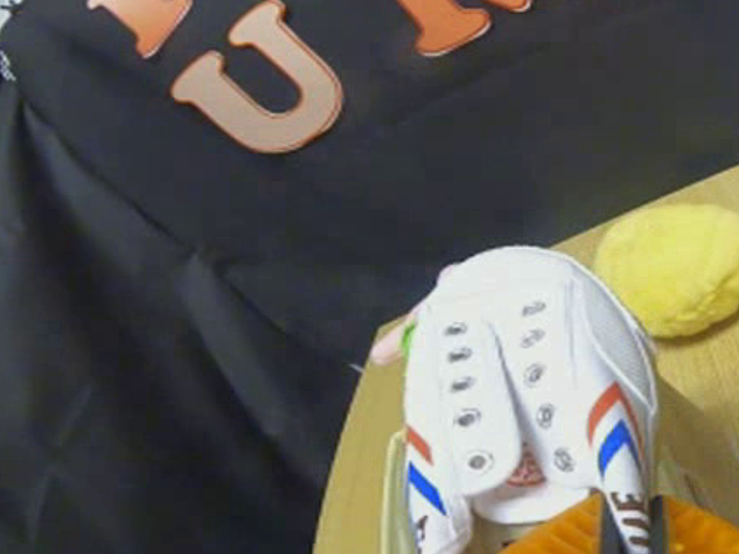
- What is the distance between the camera and the spot at pixel (659,178)? I need it in millimetres.
- 743 mm
- What is the distance between the camera and the spot at pixel (623,457)? I need it in millimetres.
- 121 mm
- What is the distance between the camera and the spot at pixel (710,406)? I need it in millimetres.
- 370 mm
- What is the distance between the camera and the spot at pixel (380,122)? I need it in millimetres.
- 828 mm
